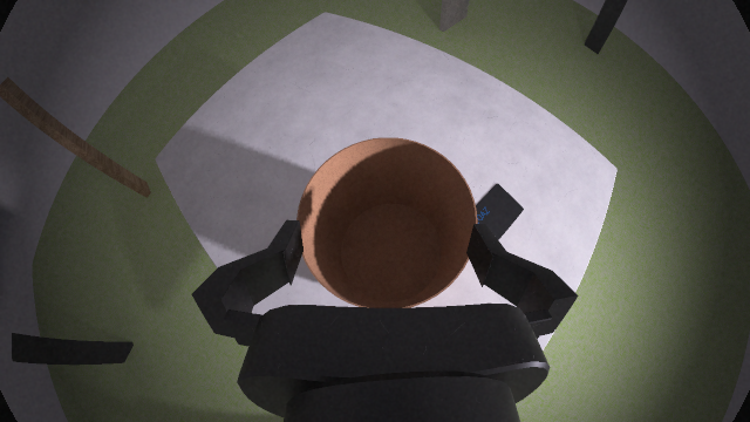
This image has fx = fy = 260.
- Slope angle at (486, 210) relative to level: 0 degrees
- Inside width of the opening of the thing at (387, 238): 12.9 cm
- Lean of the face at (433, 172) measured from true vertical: 1 degree
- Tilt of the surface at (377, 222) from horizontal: 0 degrees
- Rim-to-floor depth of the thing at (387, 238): 13.7 cm
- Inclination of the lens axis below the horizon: 70 degrees
